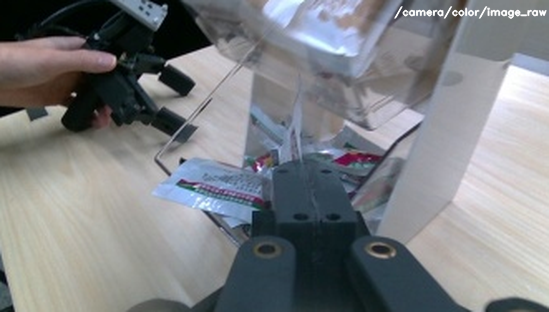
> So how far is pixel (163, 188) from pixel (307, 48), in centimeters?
12.3
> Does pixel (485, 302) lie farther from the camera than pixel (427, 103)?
Yes.
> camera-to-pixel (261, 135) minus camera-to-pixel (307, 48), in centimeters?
13.4
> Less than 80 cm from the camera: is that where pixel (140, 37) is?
Yes.
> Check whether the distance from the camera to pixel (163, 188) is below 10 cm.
No.
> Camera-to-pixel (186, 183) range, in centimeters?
21.9
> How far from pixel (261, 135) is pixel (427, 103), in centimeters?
12.9
